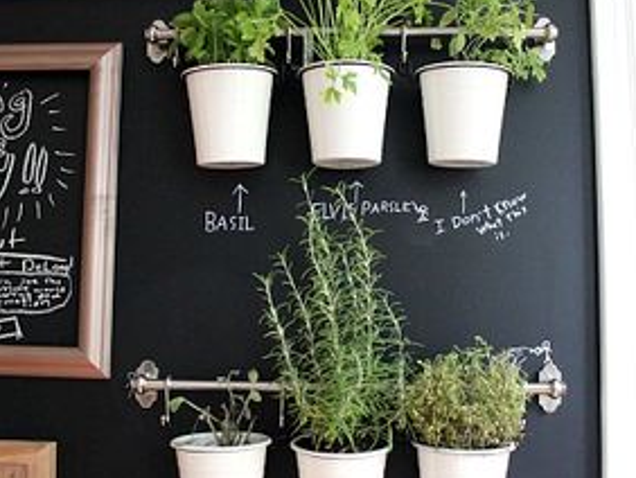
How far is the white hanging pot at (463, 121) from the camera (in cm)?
106.3
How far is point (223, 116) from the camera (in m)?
1.077
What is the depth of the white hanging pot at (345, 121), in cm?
105.8
